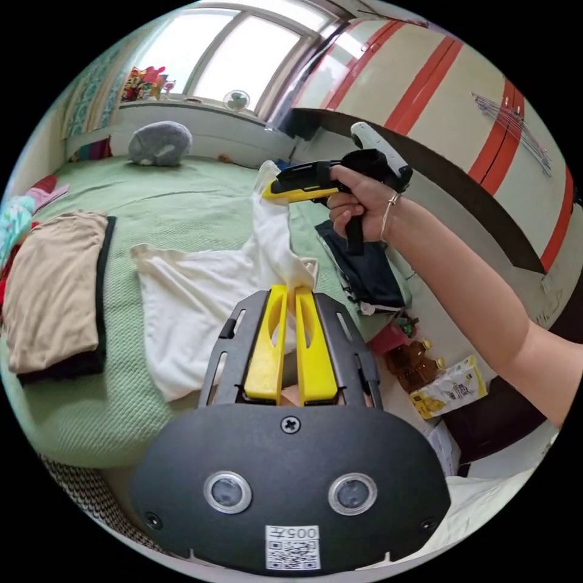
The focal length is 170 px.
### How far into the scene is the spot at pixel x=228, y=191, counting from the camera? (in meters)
0.789

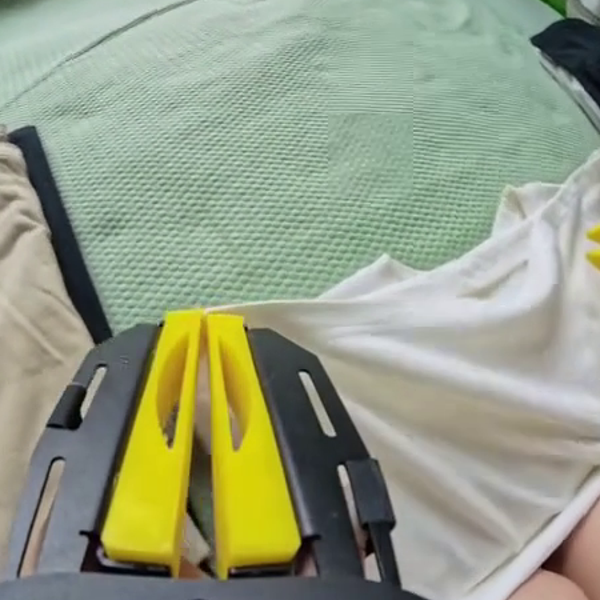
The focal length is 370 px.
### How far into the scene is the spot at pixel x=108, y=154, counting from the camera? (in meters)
0.326

